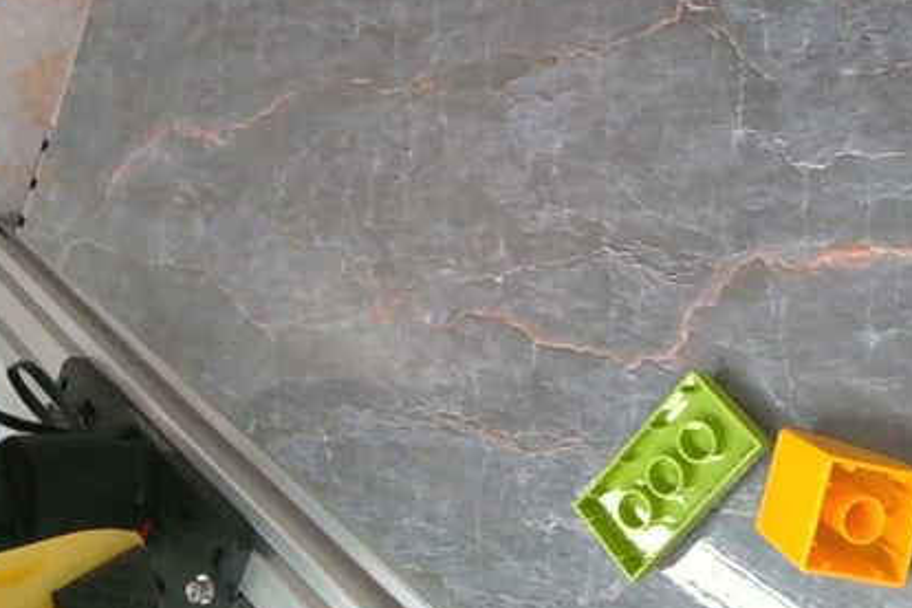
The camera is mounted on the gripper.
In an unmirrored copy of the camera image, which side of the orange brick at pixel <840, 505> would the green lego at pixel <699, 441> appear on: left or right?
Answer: left
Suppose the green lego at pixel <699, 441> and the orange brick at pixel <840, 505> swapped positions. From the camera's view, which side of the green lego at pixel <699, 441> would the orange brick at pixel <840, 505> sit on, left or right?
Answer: left
